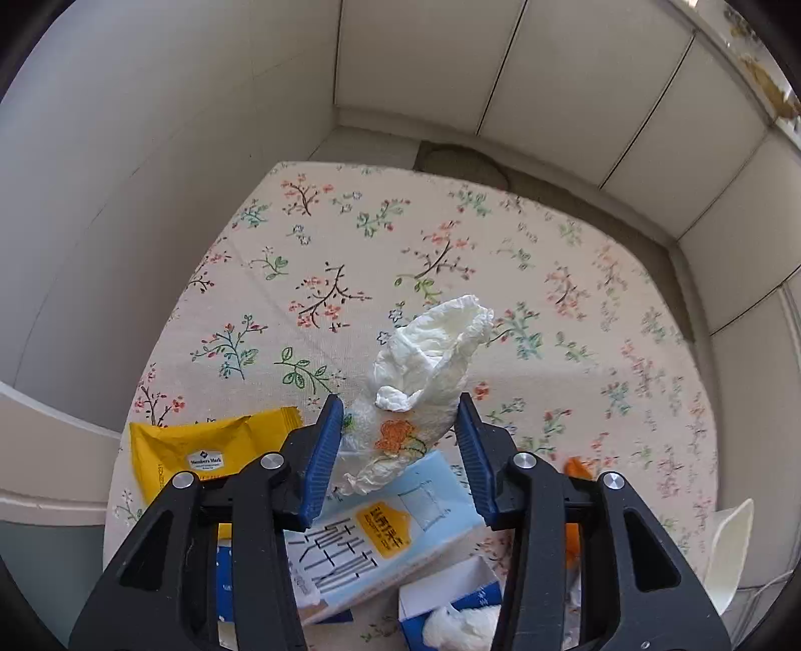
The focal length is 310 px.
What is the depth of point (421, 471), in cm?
14.4
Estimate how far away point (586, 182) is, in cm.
71.3
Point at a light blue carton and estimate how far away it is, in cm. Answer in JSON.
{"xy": [381, 531], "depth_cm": 12.2}
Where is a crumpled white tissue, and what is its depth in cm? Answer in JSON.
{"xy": [426, 360], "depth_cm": 11.0}
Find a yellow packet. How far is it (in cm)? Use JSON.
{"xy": [201, 451], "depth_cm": 14.2}
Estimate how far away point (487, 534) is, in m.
0.159
